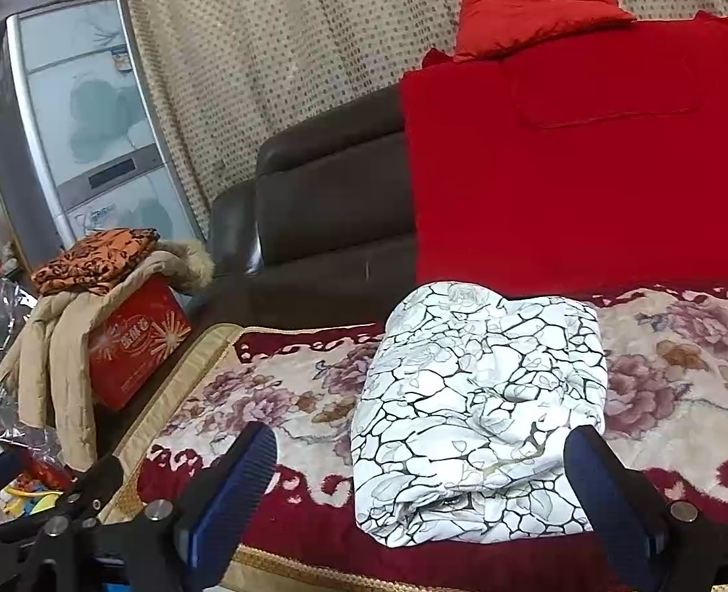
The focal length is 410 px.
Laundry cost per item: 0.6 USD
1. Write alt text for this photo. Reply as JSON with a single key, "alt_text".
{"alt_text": "Open gripper jaws in front of a folded white cloth with a black crackle pattern, lying on a floral cover on a dark sofa."}
2. how far away is the point at (338,494) from the camera in this shot
A rough figure will do.
It's roughly 44 centimeters from the lens.
3. So which is further, the point at (198,18) or the point at (642,217)?
That's the point at (198,18).
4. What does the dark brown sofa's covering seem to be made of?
It seems to be made of leather or imitation leather.
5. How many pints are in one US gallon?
8 pints
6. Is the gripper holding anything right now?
No, its jaws are open and do not appear to be holding anything.
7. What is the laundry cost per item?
The laundry cost is 0.6 USD per item.
8. How far away does the red blanket at pixel (605,164) sit from the point where this was shot? A rough figure will do.
Somewhere near 63 centimeters.
